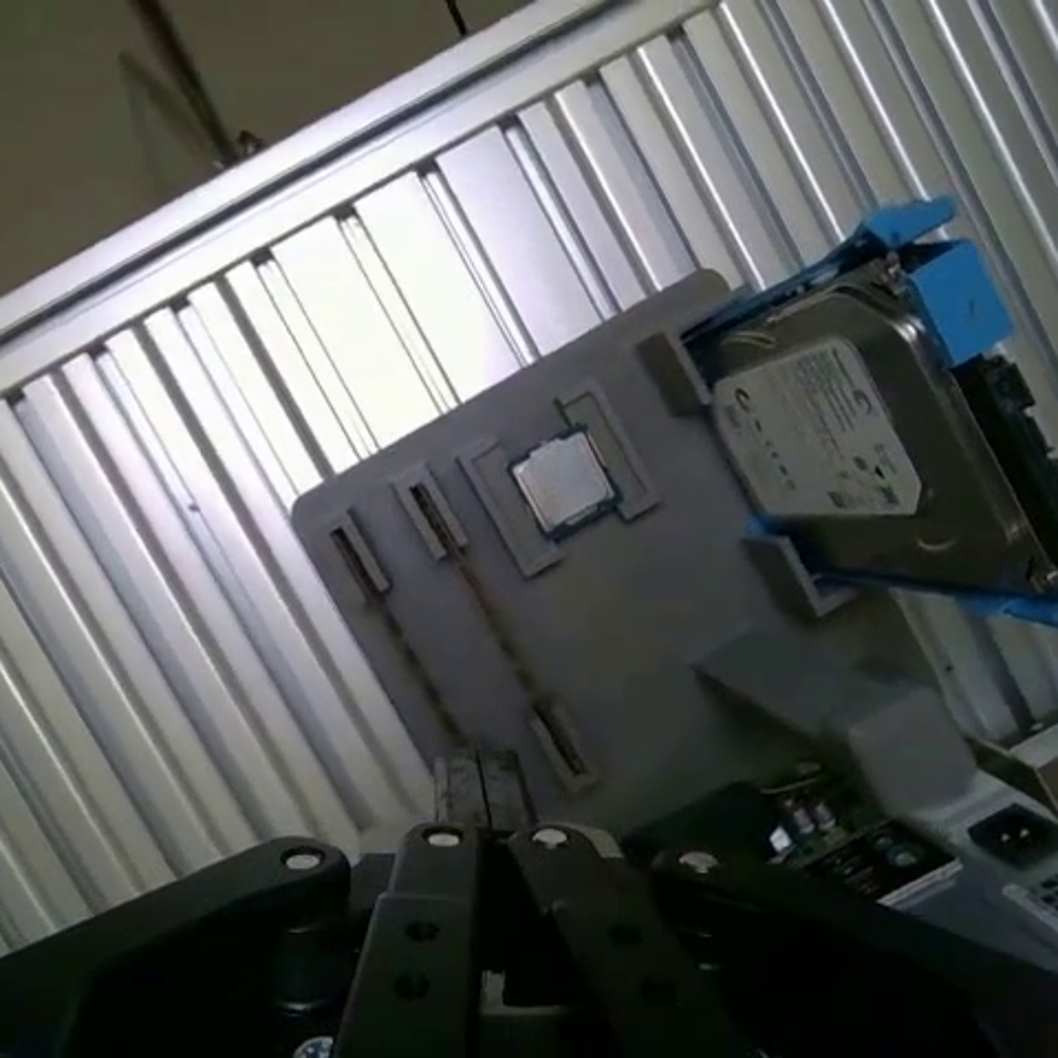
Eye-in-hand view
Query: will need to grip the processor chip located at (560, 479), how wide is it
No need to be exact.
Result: Approx. 33 mm
